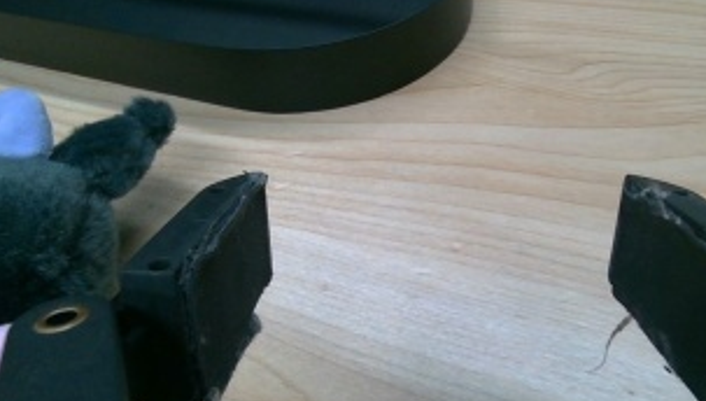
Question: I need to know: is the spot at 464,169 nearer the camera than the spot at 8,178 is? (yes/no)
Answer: no

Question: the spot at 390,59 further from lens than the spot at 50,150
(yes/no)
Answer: yes

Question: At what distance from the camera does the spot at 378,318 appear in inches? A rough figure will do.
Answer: 6

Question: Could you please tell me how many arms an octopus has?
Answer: An octopus has eight arms.

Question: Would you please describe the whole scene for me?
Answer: The photo looks down at a light wood-grain surface, with the two black jaws of a gripper reaching in from the lower left and right. A dark, fuzzy plush item with a bit of lavender sits at the left edge. Part of a black object with a rounded corner is visible at the top.

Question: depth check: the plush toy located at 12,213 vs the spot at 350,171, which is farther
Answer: spot at 350,171

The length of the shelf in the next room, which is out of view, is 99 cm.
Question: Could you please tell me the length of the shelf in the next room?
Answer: The shelf in the next room is 99 cm long.

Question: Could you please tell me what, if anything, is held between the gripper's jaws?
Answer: The gripper's jaws are open and there is nothing held between them.

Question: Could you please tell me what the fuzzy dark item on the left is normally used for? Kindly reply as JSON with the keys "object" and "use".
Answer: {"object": "plush toy", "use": "playing with, cuddling or decoration"}

